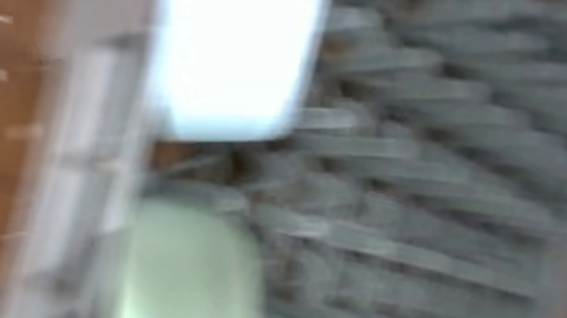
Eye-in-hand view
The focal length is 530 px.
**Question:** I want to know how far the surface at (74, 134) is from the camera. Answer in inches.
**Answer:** 8.4 inches

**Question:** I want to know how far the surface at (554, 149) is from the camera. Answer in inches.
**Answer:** 19.8 inches

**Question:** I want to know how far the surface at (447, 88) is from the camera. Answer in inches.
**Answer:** 16.9 inches

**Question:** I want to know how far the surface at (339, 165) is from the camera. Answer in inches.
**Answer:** 14.9 inches

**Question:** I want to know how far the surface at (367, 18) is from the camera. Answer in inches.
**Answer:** 14.8 inches

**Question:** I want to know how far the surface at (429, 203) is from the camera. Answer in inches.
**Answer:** 17.2 inches

